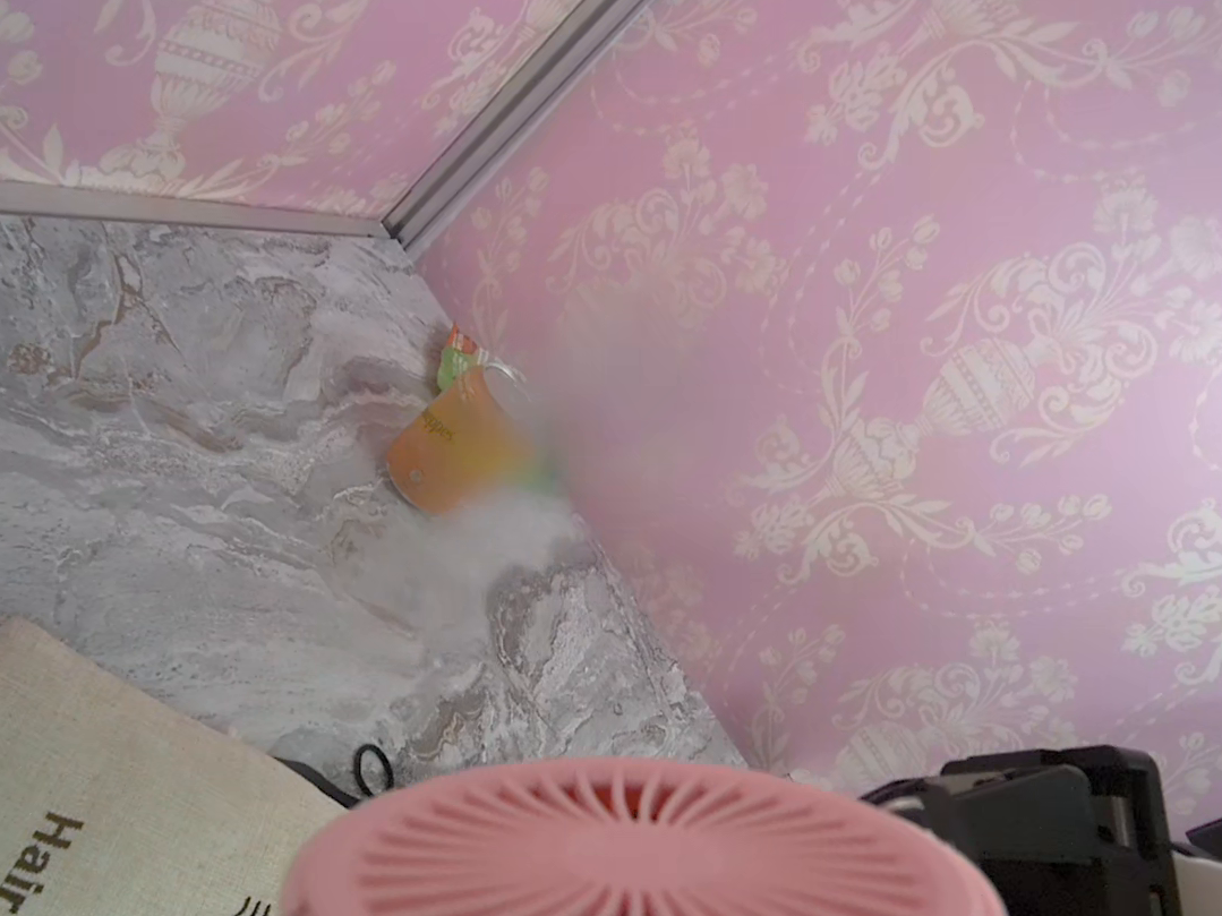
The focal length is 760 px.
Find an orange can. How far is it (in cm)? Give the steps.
Location: (463, 450)
Edges: (389, 475), (526, 407)
Apparent size = √((526 − 389)² + (475 − 407)²) = 153 px
Real size ≈ 11.9 cm
Distance from the camera = focal length × real size ÷ apparent size = 760 × 11.9 ÷ 153 = 59.1 cm
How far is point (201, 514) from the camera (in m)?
0.448
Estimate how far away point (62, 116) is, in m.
0.461
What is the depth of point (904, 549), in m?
0.795
